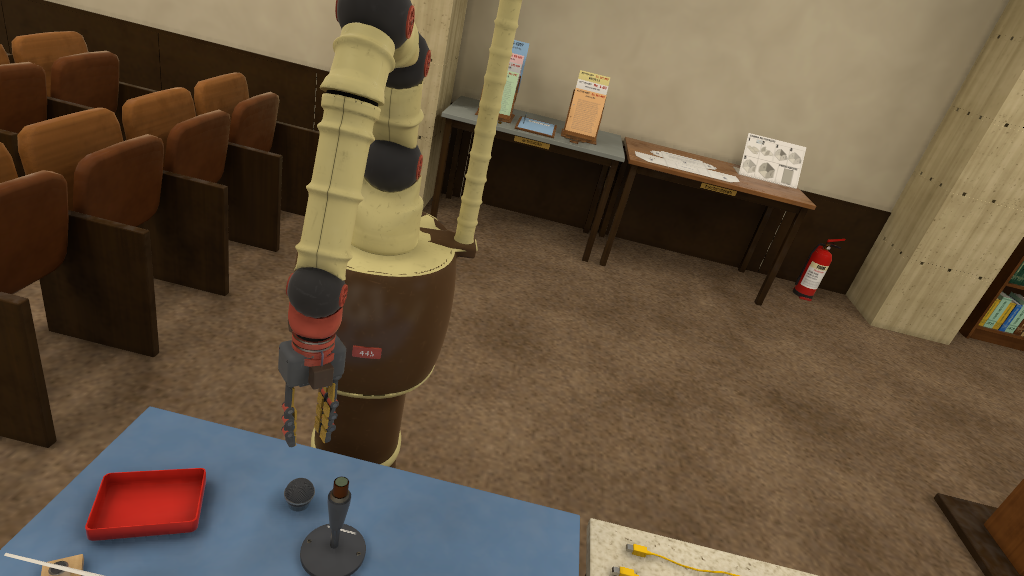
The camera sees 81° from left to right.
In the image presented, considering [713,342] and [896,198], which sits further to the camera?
[896,198]

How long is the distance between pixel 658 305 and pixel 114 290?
3.002 meters

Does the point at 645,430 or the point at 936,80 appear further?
the point at 936,80

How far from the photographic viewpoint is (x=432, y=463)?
2.329m

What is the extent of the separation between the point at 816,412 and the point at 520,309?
1.718 metres

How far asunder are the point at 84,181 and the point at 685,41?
3650 millimetres

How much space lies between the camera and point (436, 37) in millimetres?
3863

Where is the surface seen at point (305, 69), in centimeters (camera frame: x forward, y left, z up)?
(453.6, 157.1, 166.3)

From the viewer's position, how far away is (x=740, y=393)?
3.240m

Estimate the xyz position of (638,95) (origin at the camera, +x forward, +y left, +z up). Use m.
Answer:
(4.352, -0.924, 1.405)

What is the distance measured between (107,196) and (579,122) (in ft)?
9.052

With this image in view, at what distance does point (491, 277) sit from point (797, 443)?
1.943 metres

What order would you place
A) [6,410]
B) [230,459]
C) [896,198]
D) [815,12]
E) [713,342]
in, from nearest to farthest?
[230,459] → [6,410] → [713,342] → [815,12] → [896,198]

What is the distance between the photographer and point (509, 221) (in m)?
4.657

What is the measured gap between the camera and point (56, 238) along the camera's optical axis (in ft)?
7.159

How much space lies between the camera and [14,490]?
186.1 cm

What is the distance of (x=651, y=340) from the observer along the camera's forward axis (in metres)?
3.529

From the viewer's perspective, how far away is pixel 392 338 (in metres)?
1.280

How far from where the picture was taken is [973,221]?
399.1 centimetres

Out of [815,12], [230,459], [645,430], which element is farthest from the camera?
[815,12]

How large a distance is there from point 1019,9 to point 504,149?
11.199ft

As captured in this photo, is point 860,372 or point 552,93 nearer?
point 860,372

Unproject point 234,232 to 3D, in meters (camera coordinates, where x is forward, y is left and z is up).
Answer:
(3.442, 1.603, 0.321)
